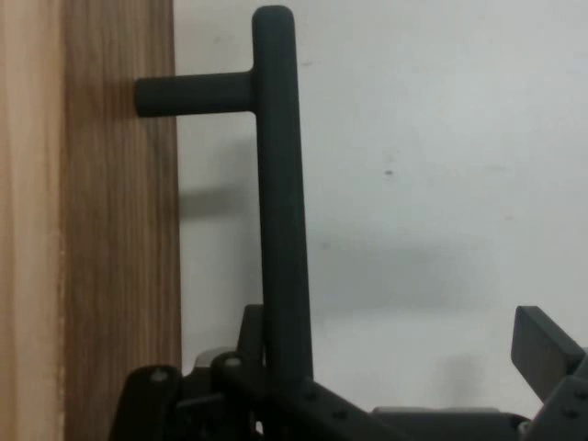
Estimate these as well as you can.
1. How far does the spot at (312, 307) lie from the point of view of this shot, in centimeters? Number only.
24.4
2. How far is the spot at (323, 265) from where the picture was taken, in centimeters? Number only.
24.6
3. What is the distance between the camera and the spot at (416, 395), in centimeters? Number only.
23.6
4. please estimate depth for the spot at (556, 198)
(in centimeters) Number only.
24.3
